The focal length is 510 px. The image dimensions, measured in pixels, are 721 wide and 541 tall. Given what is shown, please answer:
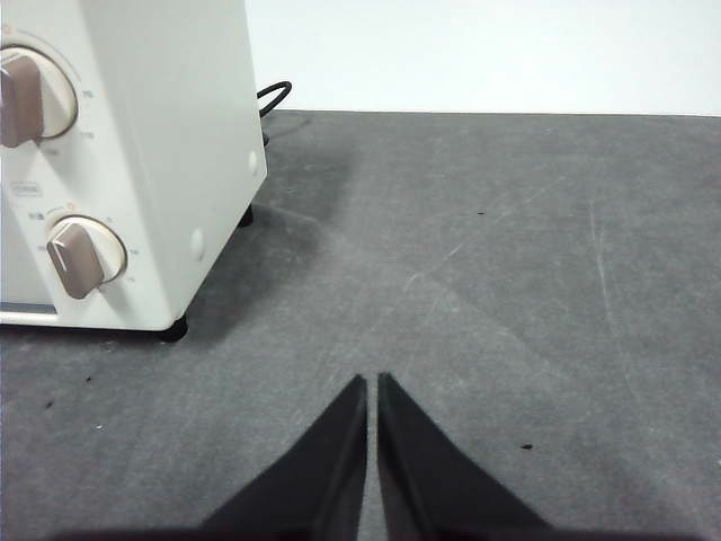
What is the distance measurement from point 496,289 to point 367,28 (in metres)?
0.423

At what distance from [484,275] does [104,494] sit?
0.857 ft

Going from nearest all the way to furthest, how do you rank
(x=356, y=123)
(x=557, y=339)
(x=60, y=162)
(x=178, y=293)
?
1. (x=60, y=162)
2. (x=178, y=293)
3. (x=557, y=339)
4. (x=356, y=123)

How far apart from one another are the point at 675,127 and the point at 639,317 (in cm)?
41.4

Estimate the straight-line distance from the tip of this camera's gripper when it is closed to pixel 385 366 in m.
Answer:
0.168

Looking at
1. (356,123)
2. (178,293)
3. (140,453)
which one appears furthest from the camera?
(356,123)

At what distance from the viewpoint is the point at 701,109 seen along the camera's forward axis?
643mm

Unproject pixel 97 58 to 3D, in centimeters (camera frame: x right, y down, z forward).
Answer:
(-10.6, -8.2, 19.8)

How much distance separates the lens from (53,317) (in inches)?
10.86

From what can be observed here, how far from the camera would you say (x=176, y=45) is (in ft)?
0.846

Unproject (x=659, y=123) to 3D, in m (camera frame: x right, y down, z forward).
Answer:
(0.364, -0.183, 0.641)

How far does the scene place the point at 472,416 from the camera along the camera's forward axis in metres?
0.259

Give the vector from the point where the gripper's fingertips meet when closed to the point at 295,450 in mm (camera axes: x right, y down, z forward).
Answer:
(-13, 1, -38)

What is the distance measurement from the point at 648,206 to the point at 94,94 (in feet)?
1.424

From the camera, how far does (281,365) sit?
0.290m

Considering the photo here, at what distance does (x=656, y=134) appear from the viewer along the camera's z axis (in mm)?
604

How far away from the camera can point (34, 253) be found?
25.1 cm

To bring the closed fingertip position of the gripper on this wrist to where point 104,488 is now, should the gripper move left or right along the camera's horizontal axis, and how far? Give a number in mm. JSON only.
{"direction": "left", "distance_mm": 119}

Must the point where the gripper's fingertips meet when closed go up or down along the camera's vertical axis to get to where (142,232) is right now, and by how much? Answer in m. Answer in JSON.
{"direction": "up", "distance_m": 0.047}

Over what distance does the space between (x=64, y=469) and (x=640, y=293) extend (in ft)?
1.149

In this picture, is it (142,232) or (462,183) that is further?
(462,183)

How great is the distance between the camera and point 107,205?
232 mm

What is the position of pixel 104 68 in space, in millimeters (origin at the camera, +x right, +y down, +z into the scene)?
(-105, -80, 202)

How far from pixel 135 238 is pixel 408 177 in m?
0.312

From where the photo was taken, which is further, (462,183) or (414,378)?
(462,183)

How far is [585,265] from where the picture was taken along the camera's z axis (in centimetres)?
37.4

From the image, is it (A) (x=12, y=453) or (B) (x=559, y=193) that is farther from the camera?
(B) (x=559, y=193)
